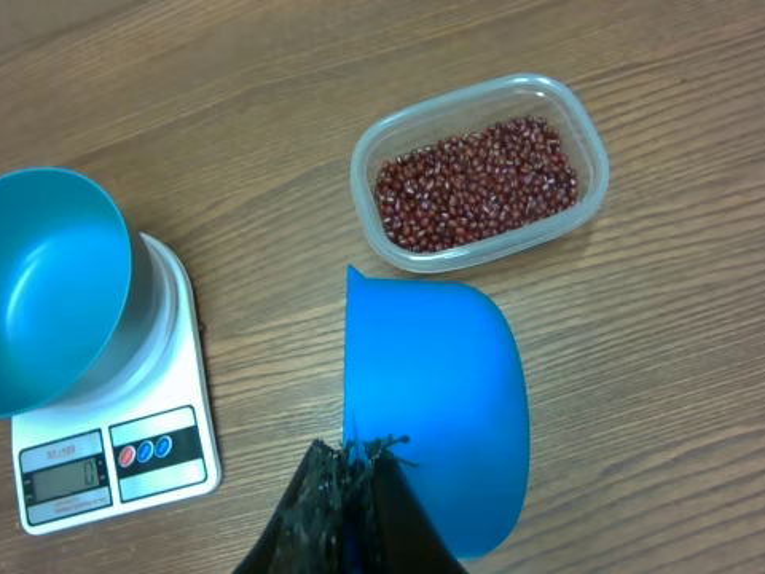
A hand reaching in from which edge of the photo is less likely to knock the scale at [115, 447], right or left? right
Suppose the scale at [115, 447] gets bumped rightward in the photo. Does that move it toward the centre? yes
